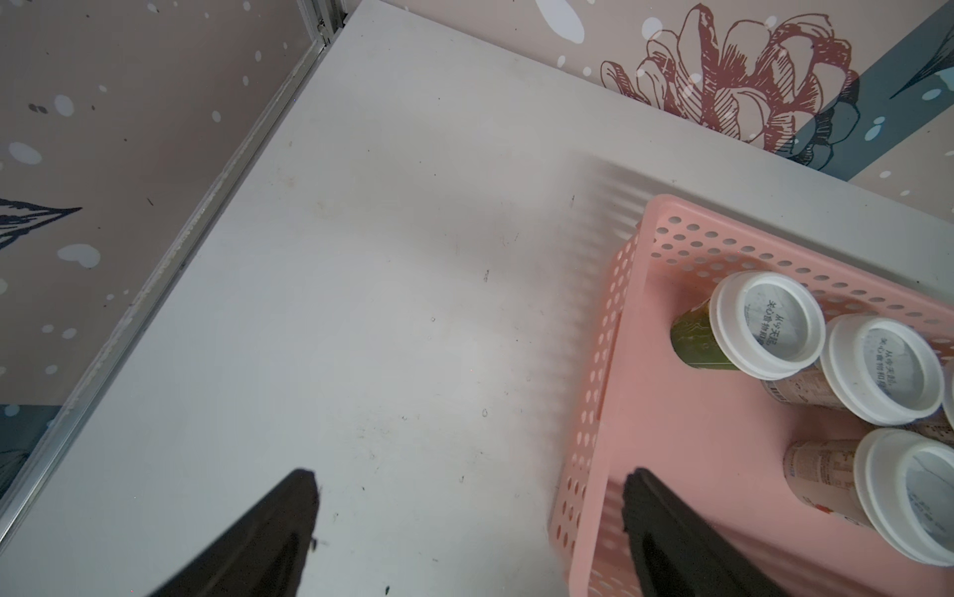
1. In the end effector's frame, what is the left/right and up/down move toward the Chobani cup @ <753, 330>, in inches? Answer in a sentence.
The sideways and vertical offset from the gripper's axis to the Chobani cup @ <753, 330> is 7.8 inches right and 1.6 inches down.
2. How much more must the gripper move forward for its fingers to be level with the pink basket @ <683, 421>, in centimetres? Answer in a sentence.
The along-axis distance from the fingertips to the pink basket @ <683, 421> works out to 14.2 centimetres.
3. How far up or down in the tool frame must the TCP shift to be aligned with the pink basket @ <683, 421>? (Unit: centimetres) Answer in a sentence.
The up/down offset of the pink basket @ <683, 421> from the tool axis, in gripper coordinates, is 13.1 centimetres down.
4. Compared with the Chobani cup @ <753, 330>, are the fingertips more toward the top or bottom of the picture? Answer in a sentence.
The fingertips are nearer the bottom of the picture than the Chobani cup @ <753, 330>.
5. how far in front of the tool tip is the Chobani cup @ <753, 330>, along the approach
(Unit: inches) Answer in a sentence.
For the fingertips to be even with the Chobani cup @ <753, 330>, the arm must advance 5.3 inches.
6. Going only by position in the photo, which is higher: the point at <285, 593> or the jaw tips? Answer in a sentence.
The jaw tips are higher in the photo.
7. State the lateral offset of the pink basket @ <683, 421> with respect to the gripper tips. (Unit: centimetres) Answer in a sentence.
In the left-right direction, the pink basket @ <683, 421> is displaced from the claw by 17.9 centimetres right.
